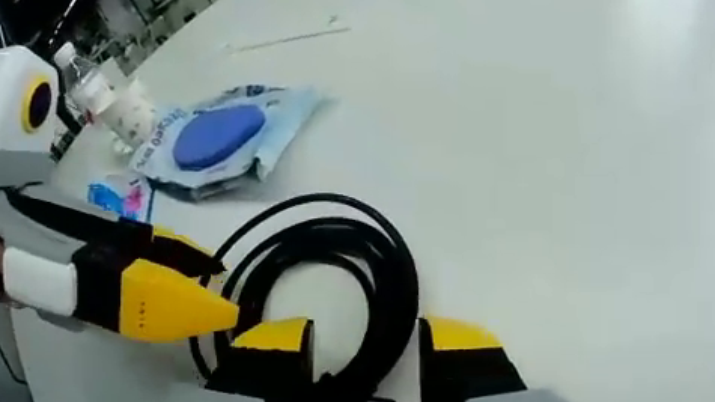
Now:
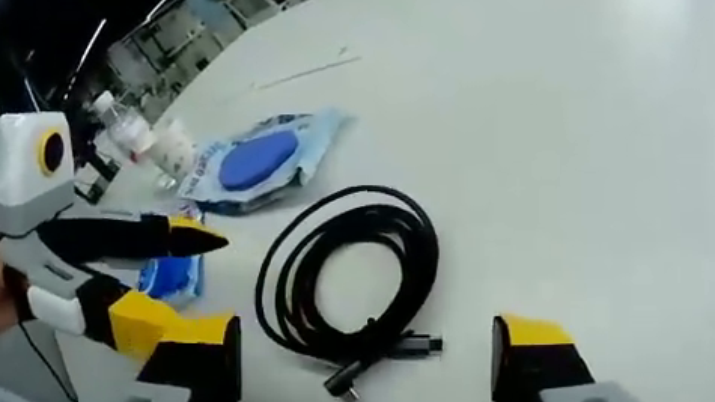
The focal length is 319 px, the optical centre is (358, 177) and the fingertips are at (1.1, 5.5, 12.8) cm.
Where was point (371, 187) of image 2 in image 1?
[337, 196]
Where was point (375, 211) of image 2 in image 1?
[340, 226]
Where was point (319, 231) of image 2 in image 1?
[274, 241]
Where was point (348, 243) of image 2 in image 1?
[305, 261]
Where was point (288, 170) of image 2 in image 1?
[246, 157]
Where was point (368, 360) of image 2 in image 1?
out of view
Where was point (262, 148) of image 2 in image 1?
[224, 122]
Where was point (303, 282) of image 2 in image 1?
[248, 303]
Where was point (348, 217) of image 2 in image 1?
[308, 229]
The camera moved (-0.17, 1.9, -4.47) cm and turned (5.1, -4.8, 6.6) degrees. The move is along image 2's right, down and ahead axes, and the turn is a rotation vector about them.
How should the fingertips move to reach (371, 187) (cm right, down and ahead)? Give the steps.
Same point in image 1: (337, 196)
Lens distortion: small
With the camera's turn undone = (337, 196) rotated by (-5.1, 4.8, -6.6) degrees = (368, 225)
Parallax in y = 225 − 187 = 38 px
Pixels from centre = 225 − 177 = 48 px
Depth = (focal length × move down − pixels from centre × move ahead) ÷ parallax = (319 × 1.9 − 48 × (-4.47)) ÷ 38 = (606.1 − (-214.56)) ÷ 38 = 820.66 ÷ 38 = 21.6 cm
Right of the camera = (x − centre x) × depth ÷ focal length = (371 − 358) × 21.6 ÷ 319 = 0.9 cm
Down from the camera = (y − centre y) × depth ÷ focal length = (187 − 177) × 21.6 ÷ 319 = 0.7 cm
Offset = (right, down, depth) − fingertips = (0.9, 0.7, 21.6) − (1.1, 5.5, 12.8) = (-0.2, -4.8, 8.8) cm
Would closing now pinch that exact spot? no
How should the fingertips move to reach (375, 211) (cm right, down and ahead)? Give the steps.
Same point in image 1: (340, 226)
Lens distortion: small
With the camera's turn undone = (340, 226) rotated by (-5.1, 4.8, -6.6) degrees = (374, 256)
Parallax in y = 256 − 211 = 45 px
Pixels from centre = 256 − 177 = 79 px
Depth = (focal length × move down − pixels from centre × move ahead) ÷ parallax = (319 × 1.9 − 79 × (-4.47)) ÷ 45 = (606.1 − (-353.13)) ÷ 45 = 959.23 ÷ 45 = 21.3 cm
Right of the camera = (x − centre x) × depth ÷ focal length = (375 − 358) × 21.3 ÷ 319 = 1.1 cm
Down from the camera = (y − centre y) × depth ÷ focal length = (211 − 177) × 21.3 ÷ 319 = 2.3 cm
Offset = (right, down, depth) − fingertips = (1.1, 2.3, 21.3) − (1.1, 5.5, 12.8) = (0.0, -3.2, 8.5) cm
Would closing now pinch that exact spot? no
